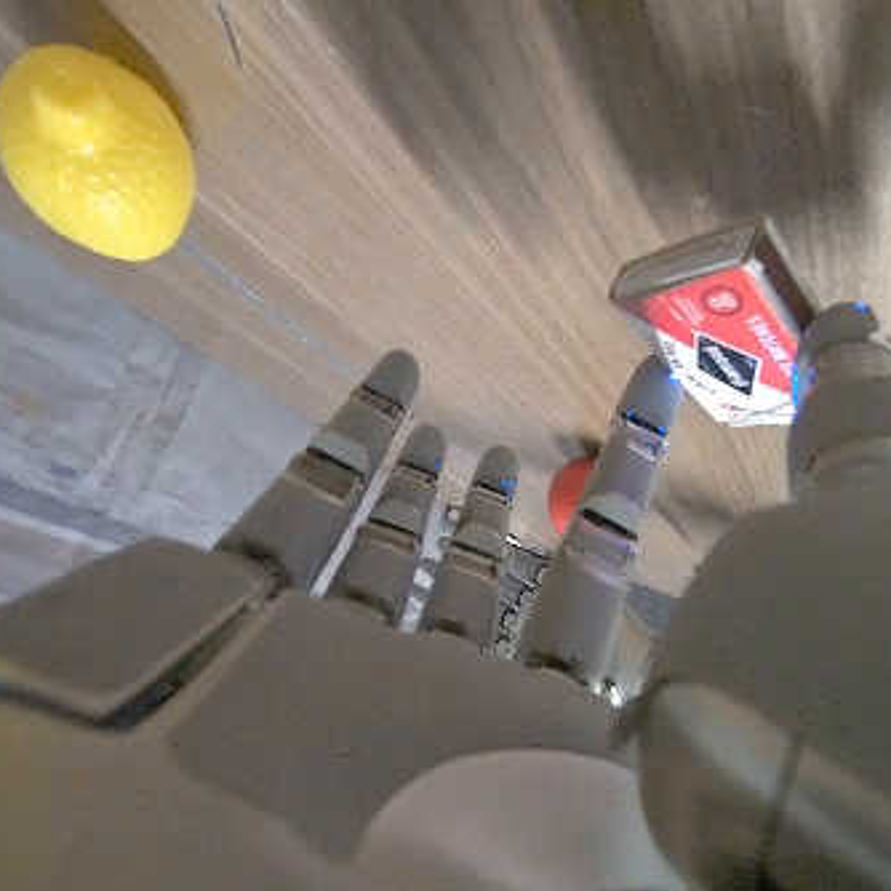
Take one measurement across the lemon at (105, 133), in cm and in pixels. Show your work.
Real size ≈ 5.7 cm
Edges: (46, 223), (143, 78)
Size in pixels = √((143 − 46)² + (223 − 78)²) = 174 px
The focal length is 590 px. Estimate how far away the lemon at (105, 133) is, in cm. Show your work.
Distance = focal length × real size ÷ size in pixels = 590 × 5.7 ÷ 174 = 19.3 cm
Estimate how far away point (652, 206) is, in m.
0.171
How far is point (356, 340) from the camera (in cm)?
39.0
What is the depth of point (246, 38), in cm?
17.3
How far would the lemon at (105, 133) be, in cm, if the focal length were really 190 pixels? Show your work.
Distance = focal length × real size ÷ size in pixels = 190 × 5.7 ÷ 174 = 6.2 cm
